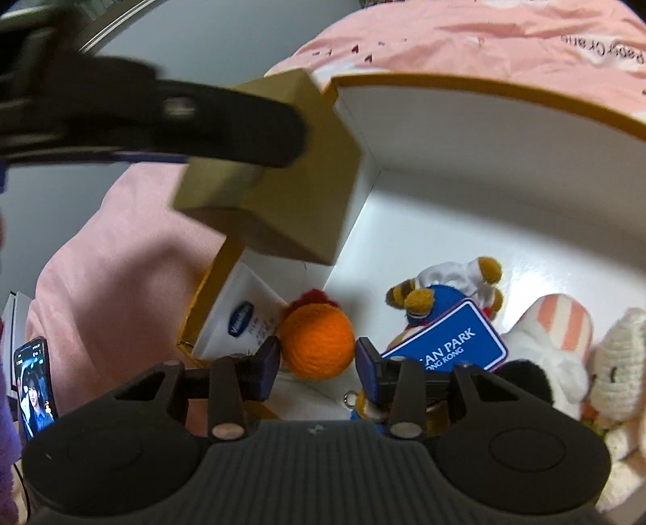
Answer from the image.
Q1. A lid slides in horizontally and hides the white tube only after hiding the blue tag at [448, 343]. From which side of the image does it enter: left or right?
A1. right

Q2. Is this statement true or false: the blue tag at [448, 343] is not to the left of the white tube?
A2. true

